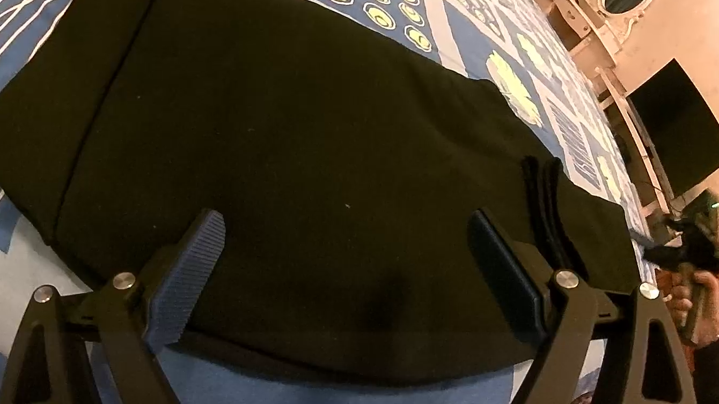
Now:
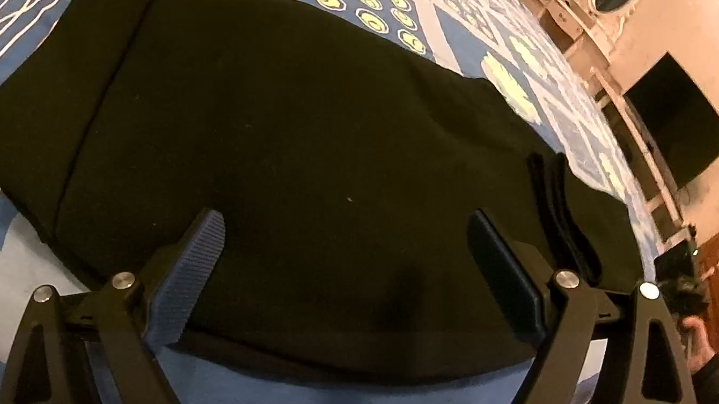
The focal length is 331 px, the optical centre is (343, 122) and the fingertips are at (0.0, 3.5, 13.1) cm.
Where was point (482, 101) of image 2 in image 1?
[480, 104]
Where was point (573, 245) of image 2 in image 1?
[562, 251]
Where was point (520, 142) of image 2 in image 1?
[514, 147]
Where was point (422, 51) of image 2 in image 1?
[427, 49]
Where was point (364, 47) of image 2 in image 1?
[365, 48]
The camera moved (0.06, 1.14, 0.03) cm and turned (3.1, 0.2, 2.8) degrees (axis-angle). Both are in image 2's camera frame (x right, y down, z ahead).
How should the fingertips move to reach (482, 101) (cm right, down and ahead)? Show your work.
Same point in image 1: (480, 104)
Lens distortion: small
Corrected for the turn = (480, 104) rotated by (-3.1, -0.2, -2.8) degrees = (478, 115)
Shift in y = 115 - 101 = 14 px
Pixels from centre = 115 - 122 = -7 px
Depth = (focal length × move down - pixels from centre × move ahead) / shift = (331 × 1.14 - (-7) × 0.03) / 14 = (377.34 - (-0.21)) / 14 = 377.55 / 14 = 27.0 cm
Right of the camera ≈ 12.1 cm
Down from the camera ≈ -1.9 cm
Offset = (right, down, depth) - fingertips = (12.1, -1.9, 27.0) - (0.0, 3.5, 13.1) = (12.1, -5.4, 13.9) cm
If I closed now, would that point be between the fingertips? no
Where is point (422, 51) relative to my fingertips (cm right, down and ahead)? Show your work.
Same point in image 1: (427, 49)
Lens distortion: too large to triangulate
Estimated depth ≈ 32.4 cm
Right of the camera ≈ 8.0 cm
Down from the camera ≈ -7.2 cm
Offset = (right, down, depth) - fingertips = (8.0, -7.2, 32.4) - (0.0, 3.5, 13.1) = (8.0, -10.7, 19.3) cm
If I closed now, would that point be between the fingertips? no
